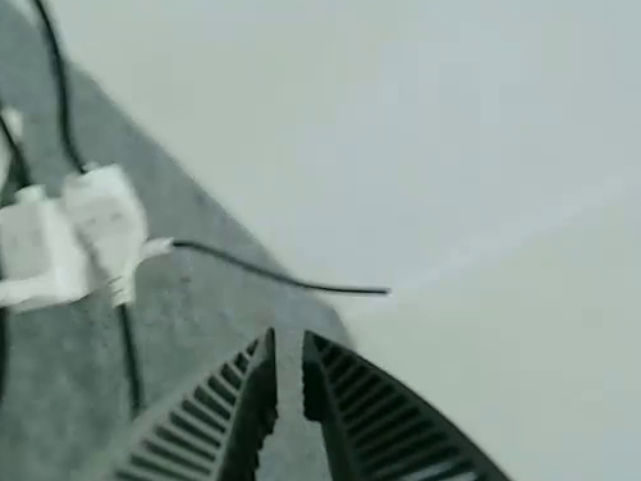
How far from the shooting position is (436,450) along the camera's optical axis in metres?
0.086

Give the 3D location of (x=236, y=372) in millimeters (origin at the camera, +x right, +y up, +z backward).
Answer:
(-16, -25, -110)

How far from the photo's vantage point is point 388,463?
0.280 ft

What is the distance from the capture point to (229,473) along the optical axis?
9.1 centimetres

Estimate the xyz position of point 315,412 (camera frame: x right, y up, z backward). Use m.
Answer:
(-0.001, -0.034, -0.115)

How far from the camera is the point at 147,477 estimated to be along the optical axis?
0.273ft

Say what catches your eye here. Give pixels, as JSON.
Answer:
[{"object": "adapter", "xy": [62, 241]}]

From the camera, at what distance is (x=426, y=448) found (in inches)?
3.43

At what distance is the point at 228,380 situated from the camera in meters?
0.109

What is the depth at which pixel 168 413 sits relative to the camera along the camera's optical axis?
0.314 ft

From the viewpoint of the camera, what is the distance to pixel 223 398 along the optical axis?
0.333 feet
